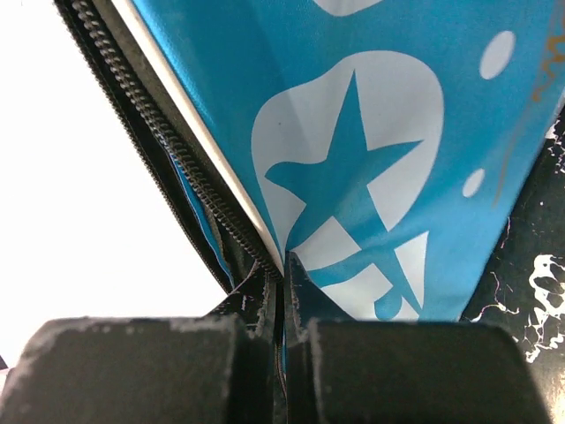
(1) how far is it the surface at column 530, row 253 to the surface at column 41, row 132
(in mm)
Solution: 652 millimetres
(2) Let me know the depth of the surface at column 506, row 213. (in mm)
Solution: 237 millimetres
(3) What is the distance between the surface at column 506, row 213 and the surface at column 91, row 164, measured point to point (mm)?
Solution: 600 millimetres
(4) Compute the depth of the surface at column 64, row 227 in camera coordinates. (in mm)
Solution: 588 millimetres
